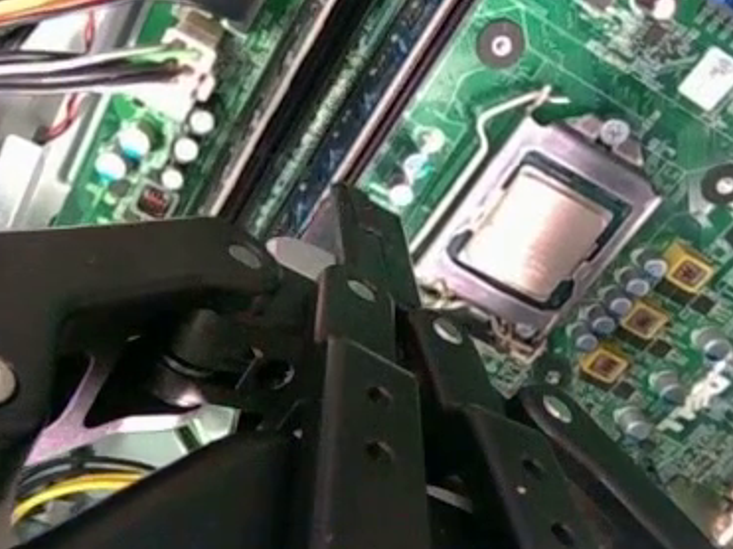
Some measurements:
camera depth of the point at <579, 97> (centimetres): 20.7
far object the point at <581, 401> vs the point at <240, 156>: point at <581, 401>
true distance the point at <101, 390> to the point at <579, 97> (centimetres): 14.9
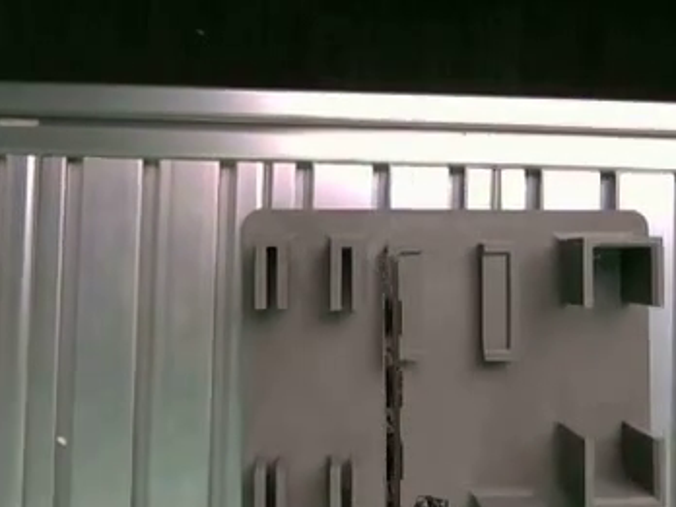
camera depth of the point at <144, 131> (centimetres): 39.4
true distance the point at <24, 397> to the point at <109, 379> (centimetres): 4.4
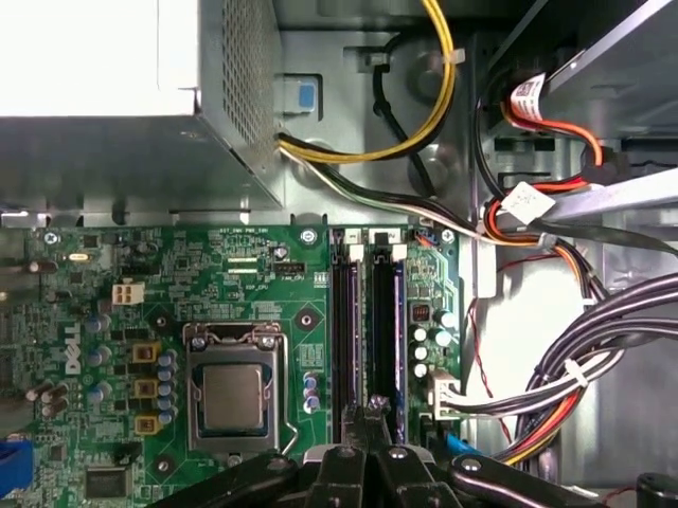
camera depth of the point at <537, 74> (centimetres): 16.1
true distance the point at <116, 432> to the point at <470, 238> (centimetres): 21.4
